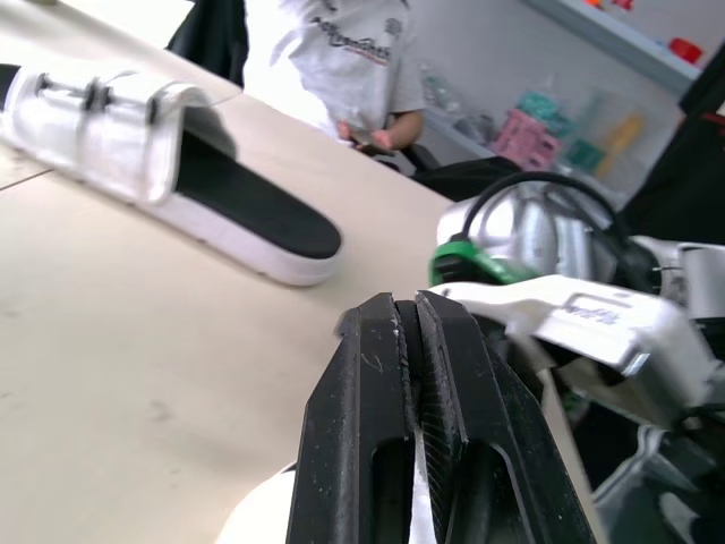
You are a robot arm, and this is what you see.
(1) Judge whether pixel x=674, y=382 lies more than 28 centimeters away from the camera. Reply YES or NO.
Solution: NO
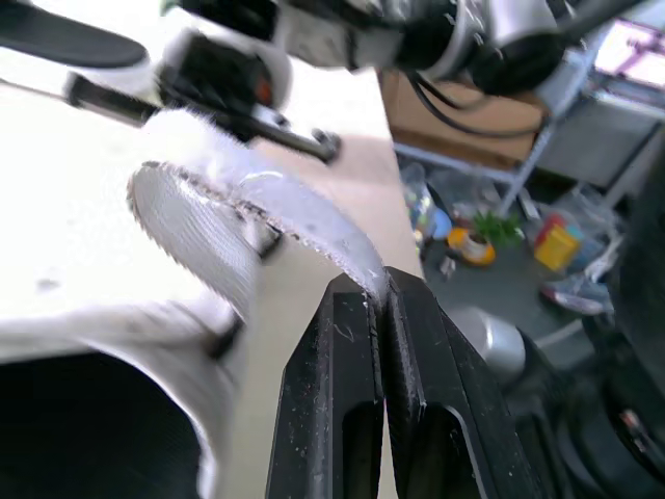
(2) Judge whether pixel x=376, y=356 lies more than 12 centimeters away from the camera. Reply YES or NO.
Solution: NO
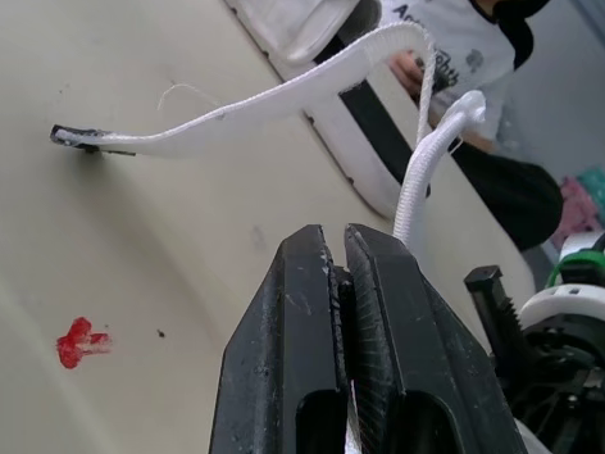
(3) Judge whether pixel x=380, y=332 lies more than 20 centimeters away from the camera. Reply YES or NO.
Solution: NO
